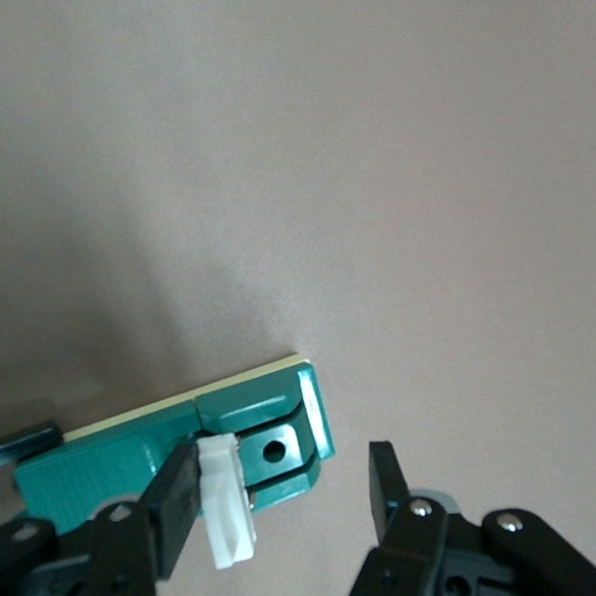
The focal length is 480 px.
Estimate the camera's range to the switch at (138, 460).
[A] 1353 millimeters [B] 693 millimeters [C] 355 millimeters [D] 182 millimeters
[D] 182 millimeters
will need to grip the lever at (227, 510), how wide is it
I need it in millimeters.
15 millimeters
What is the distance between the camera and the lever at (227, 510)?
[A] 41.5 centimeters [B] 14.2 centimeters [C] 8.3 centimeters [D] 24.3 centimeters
[B] 14.2 centimeters
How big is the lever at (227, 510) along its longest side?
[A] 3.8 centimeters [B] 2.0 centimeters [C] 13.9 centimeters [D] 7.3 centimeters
[A] 3.8 centimeters
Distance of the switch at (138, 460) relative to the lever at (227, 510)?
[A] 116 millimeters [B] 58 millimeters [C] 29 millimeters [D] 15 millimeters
[B] 58 millimeters
